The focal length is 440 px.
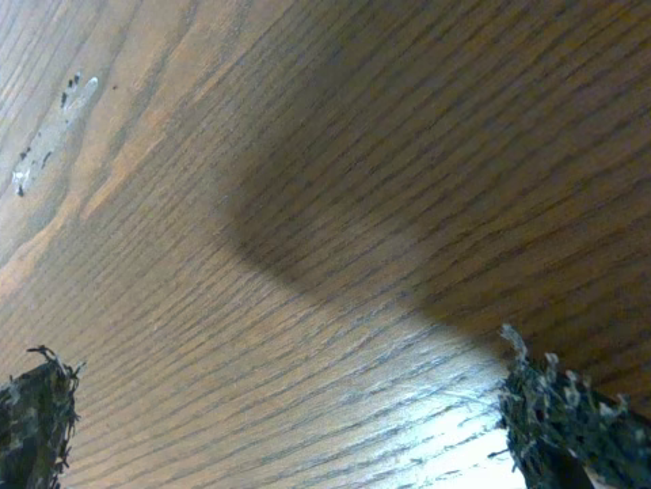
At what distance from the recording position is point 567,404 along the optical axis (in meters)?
0.081

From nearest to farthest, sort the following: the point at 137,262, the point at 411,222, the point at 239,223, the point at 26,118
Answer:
the point at 411,222
the point at 239,223
the point at 137,262
the point at 26,118

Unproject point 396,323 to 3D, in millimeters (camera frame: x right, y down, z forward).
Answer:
(18, 20, 114)

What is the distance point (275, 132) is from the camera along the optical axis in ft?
0.417

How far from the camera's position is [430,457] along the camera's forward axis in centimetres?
11.2

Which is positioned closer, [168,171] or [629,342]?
[629,342]

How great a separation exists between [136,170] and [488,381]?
0.133 metres

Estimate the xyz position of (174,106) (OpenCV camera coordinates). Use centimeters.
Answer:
(-5.2, -4.7, 14.5)

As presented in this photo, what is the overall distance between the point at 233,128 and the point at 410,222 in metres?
0.062

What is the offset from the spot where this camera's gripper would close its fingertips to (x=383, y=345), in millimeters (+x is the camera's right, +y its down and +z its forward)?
(25, -8, 22)

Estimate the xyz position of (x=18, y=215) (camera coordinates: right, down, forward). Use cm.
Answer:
(-15.1, -1.4, 20.1)

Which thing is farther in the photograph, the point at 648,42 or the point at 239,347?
the point at 239,347

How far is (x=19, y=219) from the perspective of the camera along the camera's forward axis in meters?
0.201

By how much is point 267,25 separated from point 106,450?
0.582 ft

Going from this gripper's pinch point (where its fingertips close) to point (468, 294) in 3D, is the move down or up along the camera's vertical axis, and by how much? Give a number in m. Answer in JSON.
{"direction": "up", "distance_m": 0.023}

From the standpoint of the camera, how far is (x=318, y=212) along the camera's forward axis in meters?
0.122

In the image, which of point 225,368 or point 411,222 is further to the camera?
point 225,368

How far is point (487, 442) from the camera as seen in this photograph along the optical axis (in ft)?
0.347

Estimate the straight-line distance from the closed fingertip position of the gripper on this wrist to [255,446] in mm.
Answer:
55

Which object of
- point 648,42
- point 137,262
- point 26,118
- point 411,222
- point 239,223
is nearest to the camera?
point 648,42

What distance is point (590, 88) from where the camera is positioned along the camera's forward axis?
9.2cm

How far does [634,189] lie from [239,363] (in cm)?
11.1

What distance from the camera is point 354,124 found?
116 millimetres

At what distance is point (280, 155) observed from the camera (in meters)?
0.127

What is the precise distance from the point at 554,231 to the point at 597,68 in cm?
3.3

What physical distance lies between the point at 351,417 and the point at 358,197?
60 mm

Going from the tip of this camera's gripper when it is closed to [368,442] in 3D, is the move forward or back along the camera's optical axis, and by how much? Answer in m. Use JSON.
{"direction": "forward", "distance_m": 0.026}
